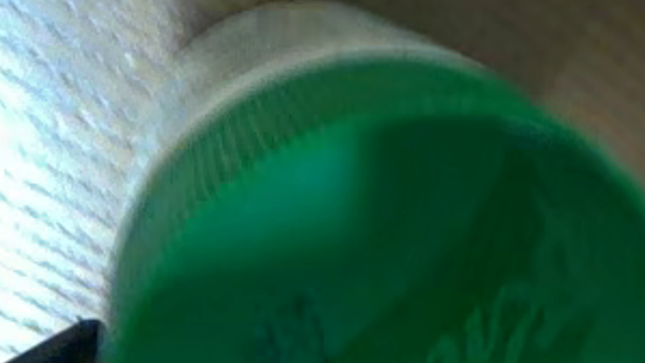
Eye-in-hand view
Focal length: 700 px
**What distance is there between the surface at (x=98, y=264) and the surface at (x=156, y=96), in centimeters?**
3.8 cm.

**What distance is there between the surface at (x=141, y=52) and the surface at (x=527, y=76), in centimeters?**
8.5 cm.

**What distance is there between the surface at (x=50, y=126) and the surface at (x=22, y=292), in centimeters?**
3.5 cm.

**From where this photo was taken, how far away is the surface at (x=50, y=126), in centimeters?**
14.6 cm.

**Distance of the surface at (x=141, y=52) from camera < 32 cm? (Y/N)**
Y.

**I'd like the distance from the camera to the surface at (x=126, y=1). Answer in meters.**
0.141 m.

